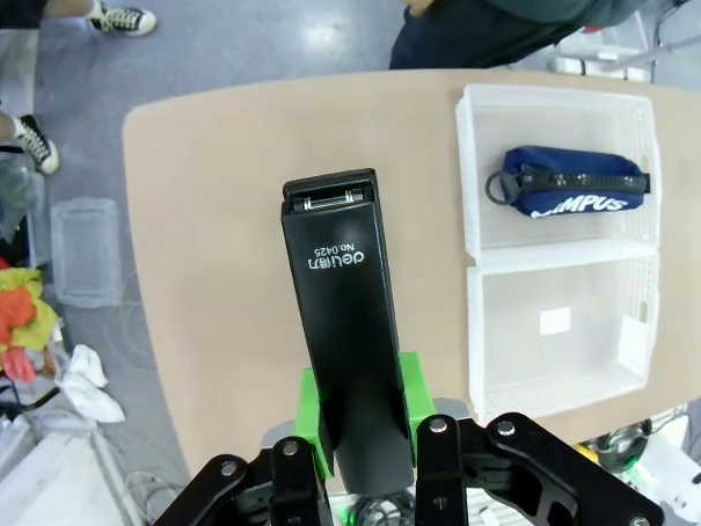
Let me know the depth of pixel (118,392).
56.7 in.
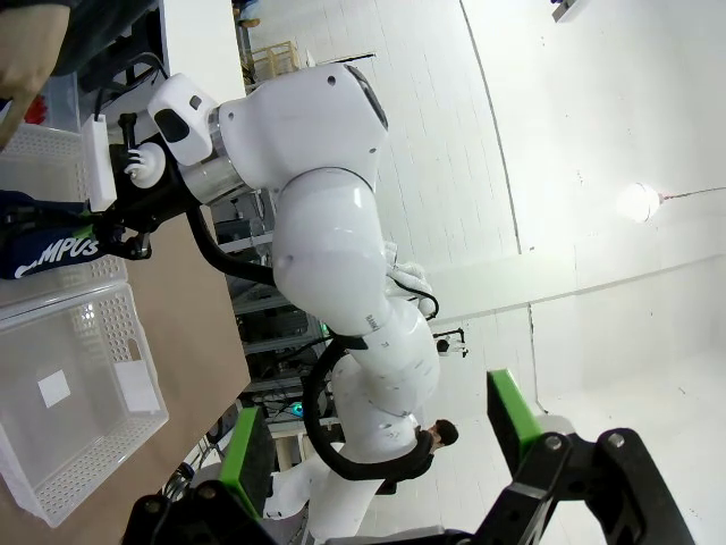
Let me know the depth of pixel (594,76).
126.9 in.
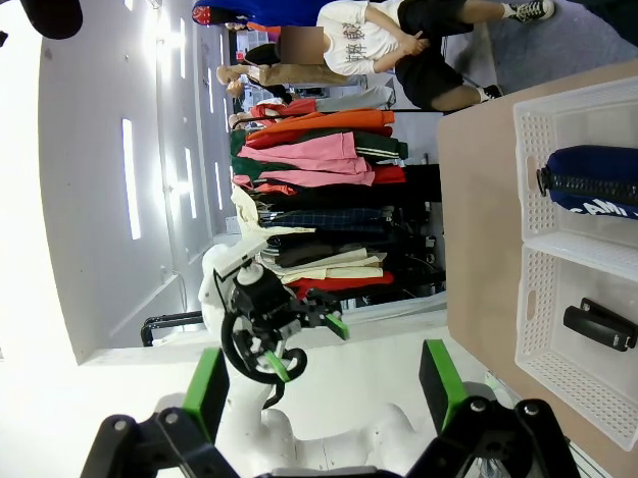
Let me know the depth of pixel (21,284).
65.0 in.
